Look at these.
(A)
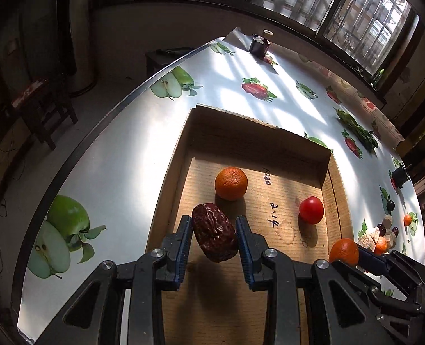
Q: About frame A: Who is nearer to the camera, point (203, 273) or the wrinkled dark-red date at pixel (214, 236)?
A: the wrinkled dark-red date at pixel (214, 236)
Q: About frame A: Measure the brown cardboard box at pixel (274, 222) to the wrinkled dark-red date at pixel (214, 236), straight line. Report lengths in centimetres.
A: 9.6 cm
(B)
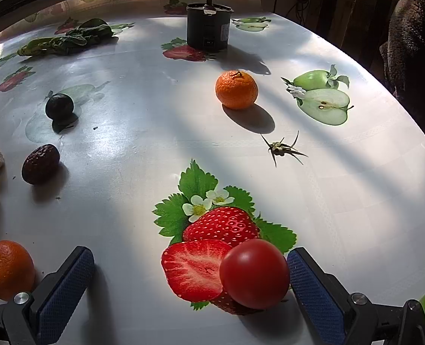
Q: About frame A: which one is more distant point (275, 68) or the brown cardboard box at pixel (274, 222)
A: point (275, 68)
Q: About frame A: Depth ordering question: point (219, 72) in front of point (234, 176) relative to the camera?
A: nope
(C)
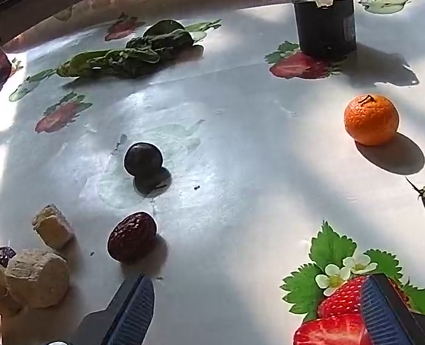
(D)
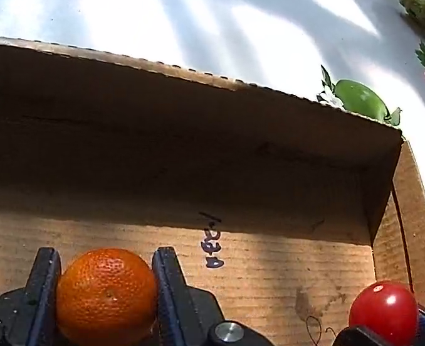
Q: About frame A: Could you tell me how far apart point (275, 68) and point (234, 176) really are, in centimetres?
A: 43.3 cm
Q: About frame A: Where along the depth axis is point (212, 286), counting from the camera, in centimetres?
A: 12.3 cm
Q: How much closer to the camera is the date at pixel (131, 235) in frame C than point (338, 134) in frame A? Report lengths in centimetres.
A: 11.1 cm
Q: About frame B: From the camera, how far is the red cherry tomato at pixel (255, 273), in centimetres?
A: 8.4 cm
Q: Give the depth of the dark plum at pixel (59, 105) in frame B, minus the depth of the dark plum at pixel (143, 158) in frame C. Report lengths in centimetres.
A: -8.7 cm
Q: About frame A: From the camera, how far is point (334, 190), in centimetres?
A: 18.1 cm
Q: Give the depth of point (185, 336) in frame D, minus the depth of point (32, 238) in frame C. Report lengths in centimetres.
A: -16.1 cm
